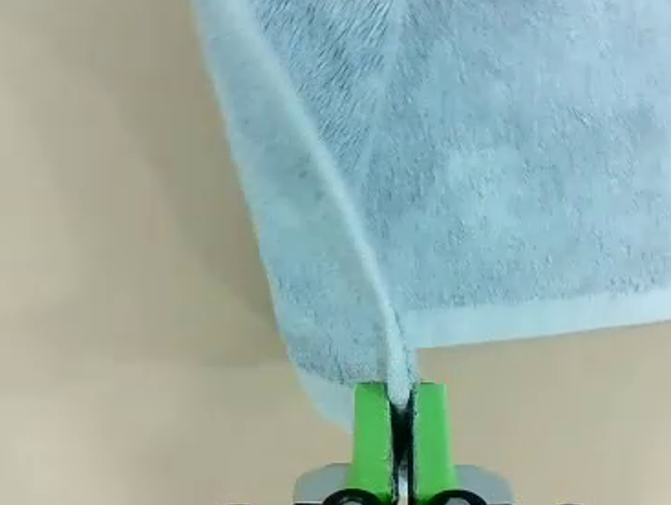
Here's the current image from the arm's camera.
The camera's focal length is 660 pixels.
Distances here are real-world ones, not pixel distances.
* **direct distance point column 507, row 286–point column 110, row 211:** 171 mm
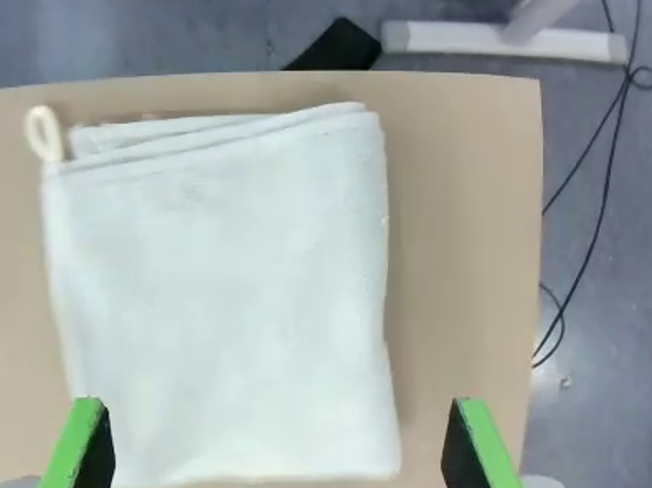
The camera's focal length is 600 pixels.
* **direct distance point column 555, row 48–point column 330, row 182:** 1033 mm
